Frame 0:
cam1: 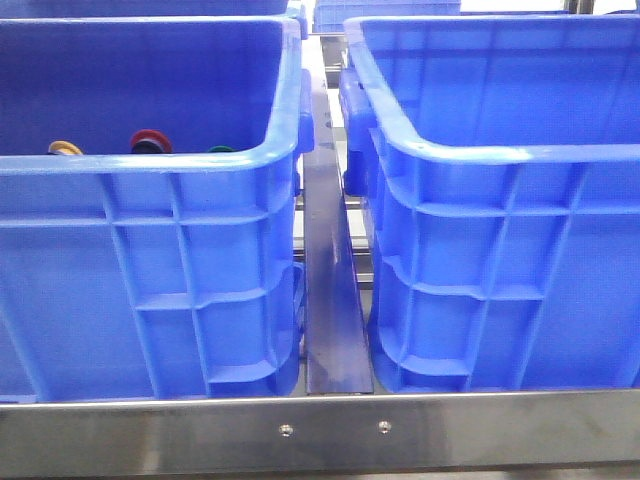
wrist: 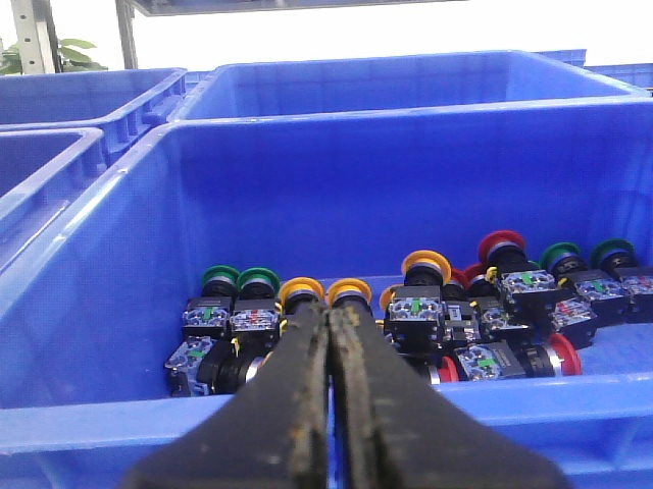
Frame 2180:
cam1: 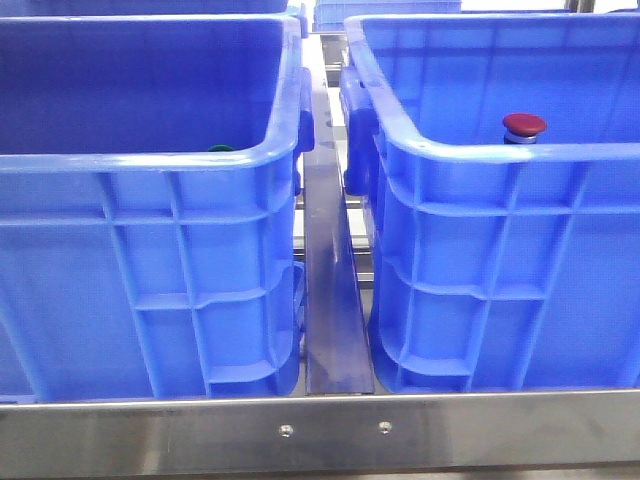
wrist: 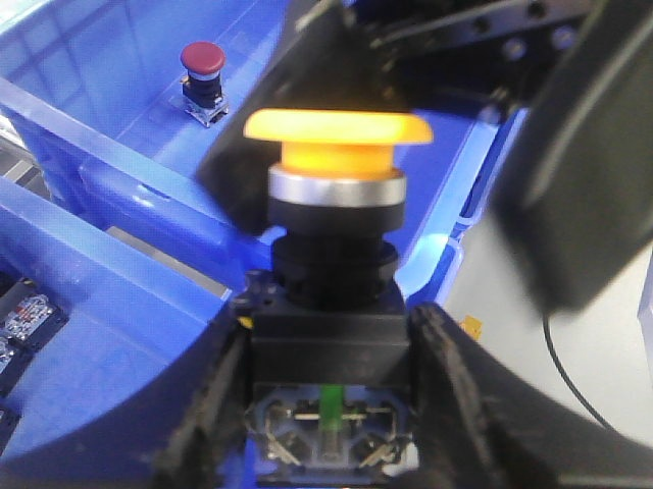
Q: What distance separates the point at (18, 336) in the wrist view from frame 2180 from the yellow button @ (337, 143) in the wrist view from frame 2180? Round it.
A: 14 inches
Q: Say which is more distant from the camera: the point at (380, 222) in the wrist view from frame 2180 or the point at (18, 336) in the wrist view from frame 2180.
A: The point at (18, 336) in the wrist view from frame 2180
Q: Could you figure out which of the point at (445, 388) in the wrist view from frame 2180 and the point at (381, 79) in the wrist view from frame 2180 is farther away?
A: The point at (381, 79) in the wrist view from frame 2180
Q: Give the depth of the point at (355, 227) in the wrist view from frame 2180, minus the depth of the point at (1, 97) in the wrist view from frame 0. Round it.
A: -22 inches
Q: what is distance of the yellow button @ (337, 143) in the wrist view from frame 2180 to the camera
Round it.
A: 4 inches
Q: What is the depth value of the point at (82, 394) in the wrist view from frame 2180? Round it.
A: 15 inches
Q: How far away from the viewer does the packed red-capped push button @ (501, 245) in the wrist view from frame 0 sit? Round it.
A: 16 inches
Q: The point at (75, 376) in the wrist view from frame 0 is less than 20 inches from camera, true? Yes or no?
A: Yes
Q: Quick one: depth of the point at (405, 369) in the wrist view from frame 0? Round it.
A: 3 inches
